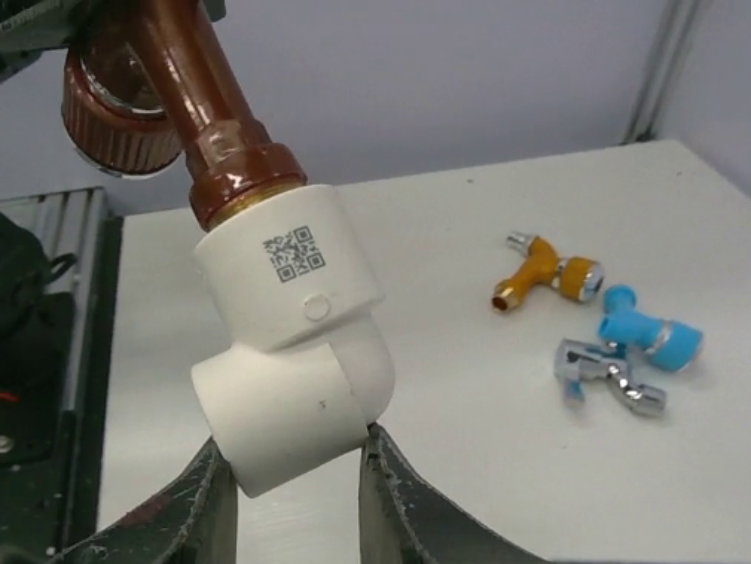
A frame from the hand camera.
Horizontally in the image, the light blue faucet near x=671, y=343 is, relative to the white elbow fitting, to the right.
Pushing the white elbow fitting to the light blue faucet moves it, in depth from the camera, farther
